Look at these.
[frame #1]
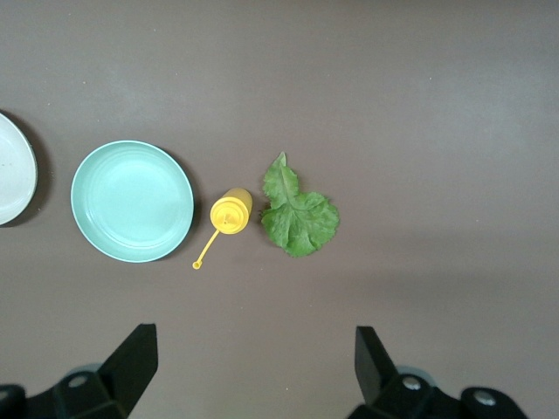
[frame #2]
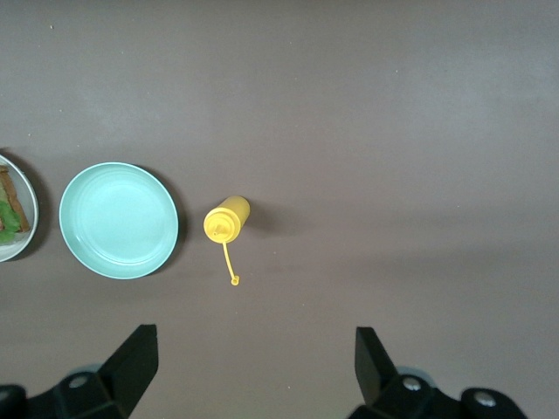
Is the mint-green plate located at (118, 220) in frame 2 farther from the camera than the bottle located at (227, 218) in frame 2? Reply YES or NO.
YES.

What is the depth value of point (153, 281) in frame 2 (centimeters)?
I'd estimate 59.9 cm.

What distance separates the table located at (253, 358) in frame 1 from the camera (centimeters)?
Roughly 61.0 cm from the viewpoint.

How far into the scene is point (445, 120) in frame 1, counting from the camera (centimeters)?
53.0 cm, roughly.

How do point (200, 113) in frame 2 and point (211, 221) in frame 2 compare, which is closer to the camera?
The nearer one is point (211, 221) in frame 2.

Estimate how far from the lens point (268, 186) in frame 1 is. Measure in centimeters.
It's 54.6 cm away.

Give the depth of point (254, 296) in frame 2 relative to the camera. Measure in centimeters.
Somewhere near 60.0 cm.

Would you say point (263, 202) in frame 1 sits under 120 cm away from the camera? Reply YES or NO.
YES.

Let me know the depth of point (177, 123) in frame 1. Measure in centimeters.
Its depth is about 54.1 cm.

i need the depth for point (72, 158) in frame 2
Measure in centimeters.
Roughly 56.3 cm.

